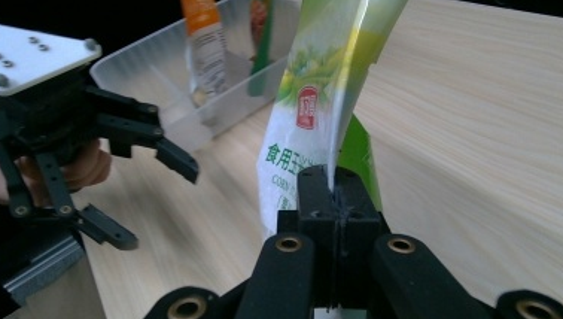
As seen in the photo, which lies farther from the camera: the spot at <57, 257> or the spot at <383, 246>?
spot at <57, 257>

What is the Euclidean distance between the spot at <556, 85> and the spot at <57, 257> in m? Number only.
1.440

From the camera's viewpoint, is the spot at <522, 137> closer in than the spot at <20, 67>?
Nope

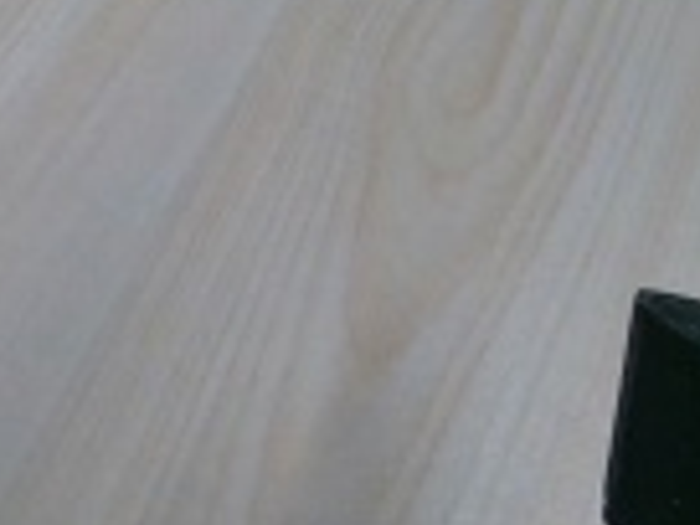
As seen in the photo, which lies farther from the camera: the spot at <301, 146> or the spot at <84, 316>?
spot at <301, 146>

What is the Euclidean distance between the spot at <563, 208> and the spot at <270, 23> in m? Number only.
0.059

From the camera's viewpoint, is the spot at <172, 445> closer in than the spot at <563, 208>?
Yep

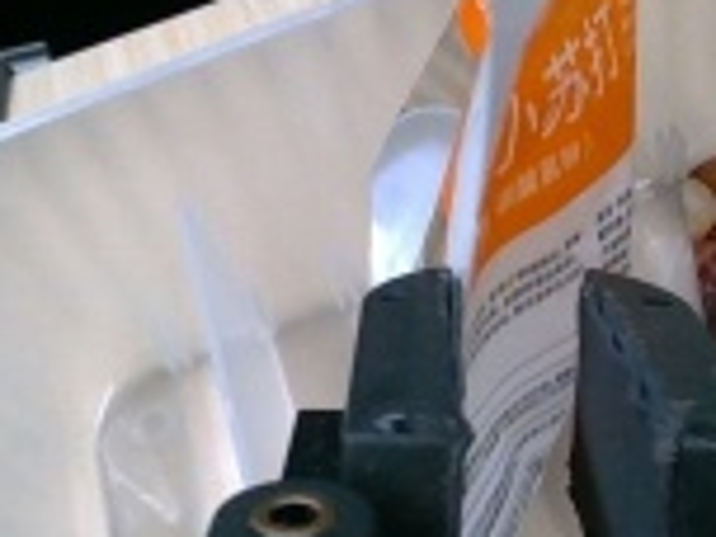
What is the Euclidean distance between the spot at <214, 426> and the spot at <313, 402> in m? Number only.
0.028

